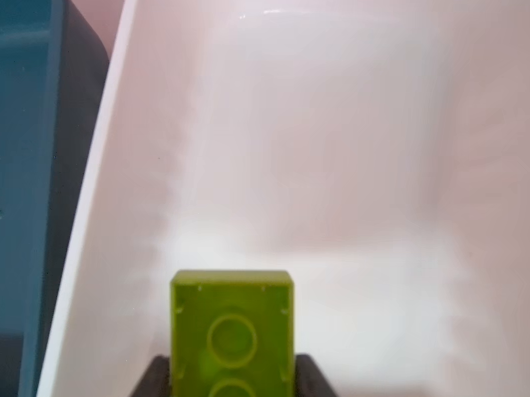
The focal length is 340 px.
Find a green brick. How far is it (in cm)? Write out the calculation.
Location: (233, 361)
Endpoints: (171, 377), (293, 377)
Size in the image = 293 − 171 = 122 px
Physical size ≈ 3.0 cm
Distance from the camera = focal length × physical size / size in the image = 340 × 3.0 / 122 = 8.4 cm
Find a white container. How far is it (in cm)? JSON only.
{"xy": [353, 126], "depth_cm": 17.1}
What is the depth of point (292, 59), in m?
0.181
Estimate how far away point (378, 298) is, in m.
0.159
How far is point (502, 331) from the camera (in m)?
0.120
